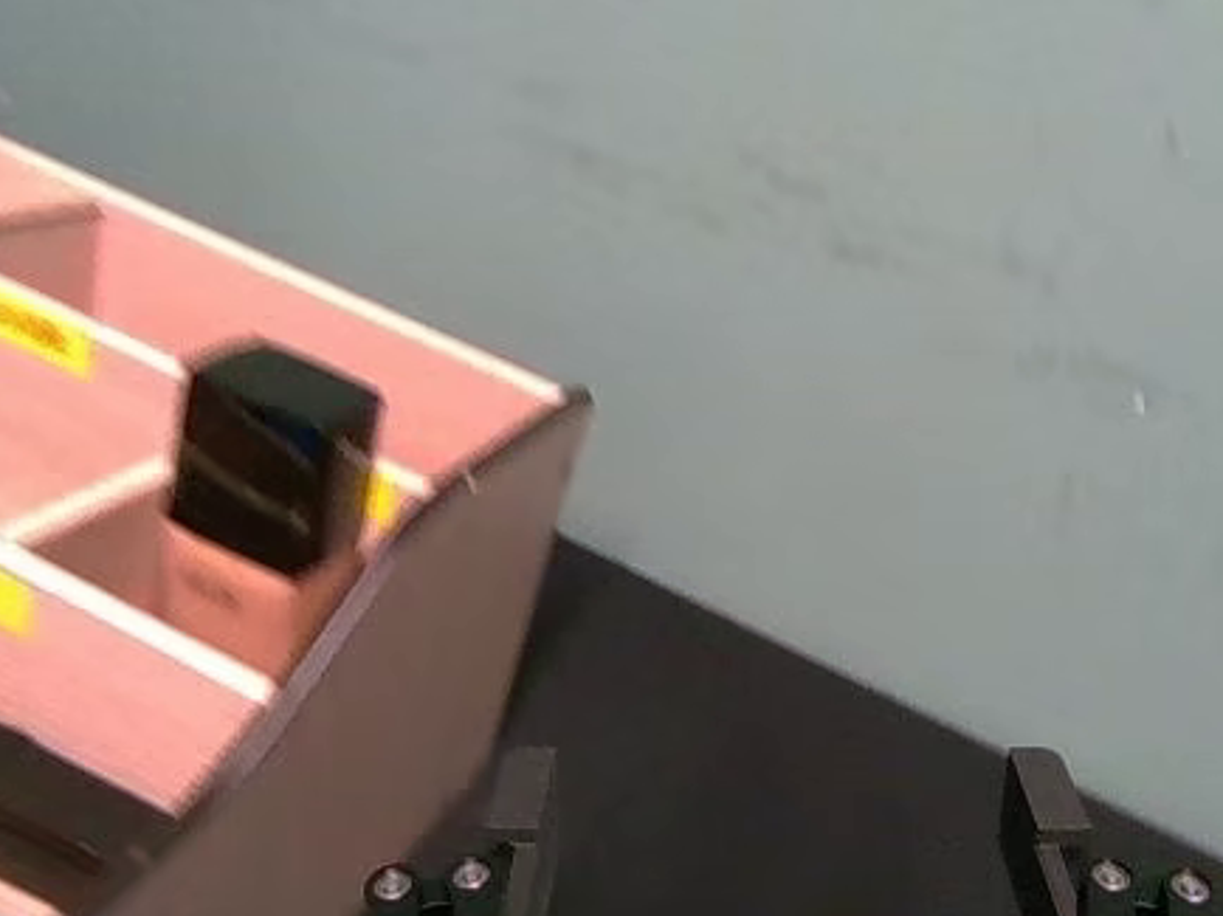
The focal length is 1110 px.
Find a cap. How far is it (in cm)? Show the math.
Location: (277, 429)
Edge pixels: (257, 562), (290, 350)
Size in the image = sqrt((290 - 257)^2 + (562 - 350)^2) = 215 px
Physical size: about 4.8 cm
Depth = focal length * physical size / size in the image = 1110 * 4.8 / 215 = 24.8 cm
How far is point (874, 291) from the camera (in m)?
0.429
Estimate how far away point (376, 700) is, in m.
0.249
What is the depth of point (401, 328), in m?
0.313
